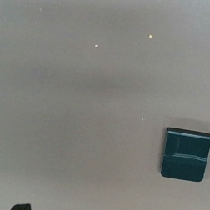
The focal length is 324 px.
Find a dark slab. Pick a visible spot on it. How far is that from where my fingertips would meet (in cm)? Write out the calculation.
Where the fingertips would meet: pixel (127, 208), depth: about 16.4 cm
Dark slab: pixel (187, 155), depth: about 52.2 cm
Ahead = object depth - fingertip depth = 52.2 - 16.4 = 35.8 cm
Right of the fingertips: about 7.3 cm
Down from the fingertips: about 4.4 cm
Total distance = sqrt(ahead^2 + right^2 + down^2) = sqrt(35.8^2 + 7.3^2 + 4.4^2) = 36.8 cm
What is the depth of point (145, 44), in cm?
48.2
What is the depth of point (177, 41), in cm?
47.7
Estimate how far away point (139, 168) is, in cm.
54.7
